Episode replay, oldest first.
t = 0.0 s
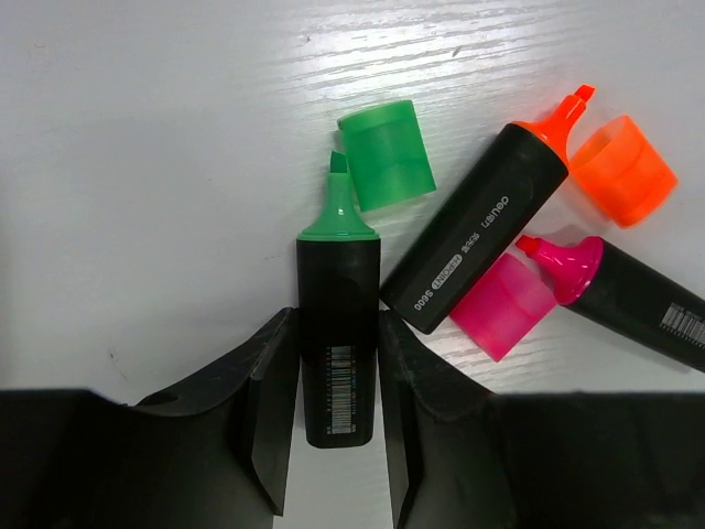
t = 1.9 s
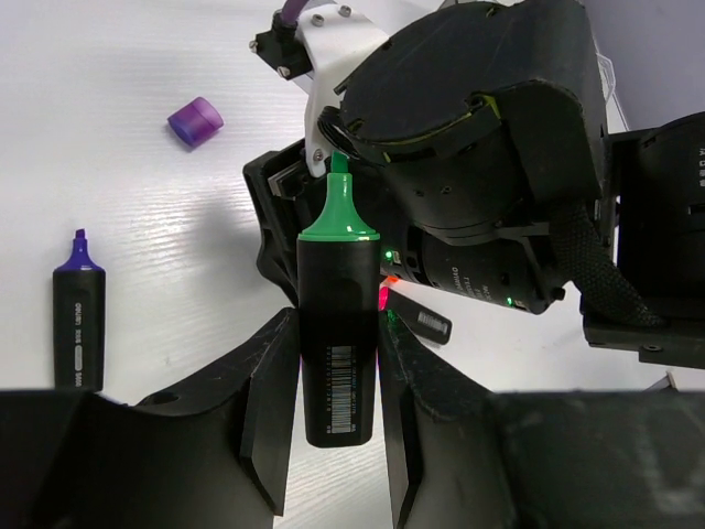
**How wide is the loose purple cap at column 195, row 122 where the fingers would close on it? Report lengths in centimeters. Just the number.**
3.5

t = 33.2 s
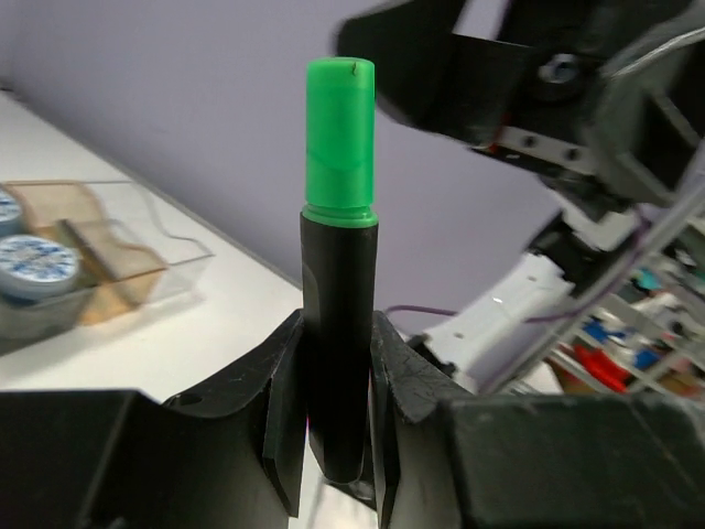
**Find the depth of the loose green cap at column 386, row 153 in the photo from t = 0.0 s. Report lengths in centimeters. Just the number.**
13.4

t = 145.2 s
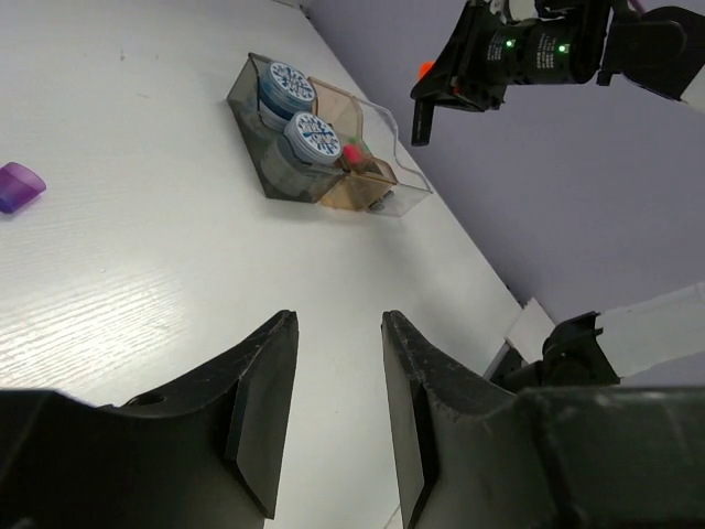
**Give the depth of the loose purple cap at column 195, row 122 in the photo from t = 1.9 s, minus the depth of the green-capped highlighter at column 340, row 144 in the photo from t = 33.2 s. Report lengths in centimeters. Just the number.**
21.8

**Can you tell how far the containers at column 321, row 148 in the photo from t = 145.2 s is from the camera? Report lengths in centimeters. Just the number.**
44.6

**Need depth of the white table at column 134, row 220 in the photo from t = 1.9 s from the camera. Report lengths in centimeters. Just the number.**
28.7

